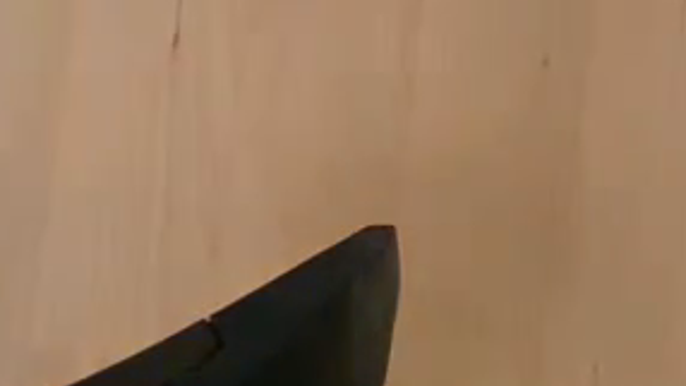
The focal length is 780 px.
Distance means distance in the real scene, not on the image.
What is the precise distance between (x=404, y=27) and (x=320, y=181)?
0.047 meters

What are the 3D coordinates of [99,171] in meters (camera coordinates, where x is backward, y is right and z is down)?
(-0.221, -0.062, -0.006)

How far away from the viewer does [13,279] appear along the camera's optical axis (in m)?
0.225

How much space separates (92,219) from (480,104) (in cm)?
10.6

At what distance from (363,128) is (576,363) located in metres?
0.087

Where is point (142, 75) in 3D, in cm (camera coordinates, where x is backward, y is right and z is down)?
(-22.0, -5.1, -3.2)

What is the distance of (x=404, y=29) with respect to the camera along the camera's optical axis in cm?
21.2

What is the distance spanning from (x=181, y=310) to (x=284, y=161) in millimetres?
47

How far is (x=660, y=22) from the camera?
0.670ft

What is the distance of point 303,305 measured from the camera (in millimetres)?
82

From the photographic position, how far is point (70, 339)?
22.4cm

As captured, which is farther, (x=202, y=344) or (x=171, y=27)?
(x=171, y=27)

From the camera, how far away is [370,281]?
95 mm

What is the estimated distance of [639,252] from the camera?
0.207 metres

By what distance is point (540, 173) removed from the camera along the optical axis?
0.209 meters

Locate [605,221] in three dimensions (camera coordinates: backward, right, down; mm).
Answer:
(-208, 73, 8)

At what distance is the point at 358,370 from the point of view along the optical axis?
0.093 m

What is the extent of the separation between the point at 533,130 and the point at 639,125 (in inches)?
1.19

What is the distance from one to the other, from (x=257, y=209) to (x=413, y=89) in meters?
0.052

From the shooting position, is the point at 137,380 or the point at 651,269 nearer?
the point at 137,380

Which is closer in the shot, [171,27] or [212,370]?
[212,370]
